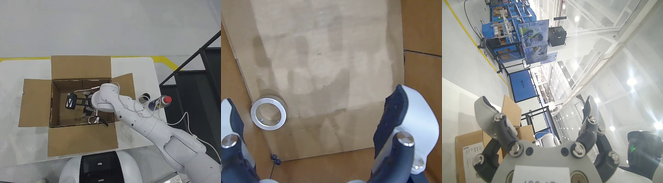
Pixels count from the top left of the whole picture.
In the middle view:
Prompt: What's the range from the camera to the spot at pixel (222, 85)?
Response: 16.2 cm.

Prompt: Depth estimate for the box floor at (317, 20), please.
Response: 18.7 cm.

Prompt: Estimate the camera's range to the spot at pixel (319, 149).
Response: 25.3 cm.

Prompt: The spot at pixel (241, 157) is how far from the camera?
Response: 7.4 cm.

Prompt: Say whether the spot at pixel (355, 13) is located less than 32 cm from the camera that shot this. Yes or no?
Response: Yes.

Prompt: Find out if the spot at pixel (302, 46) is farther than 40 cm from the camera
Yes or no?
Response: No.

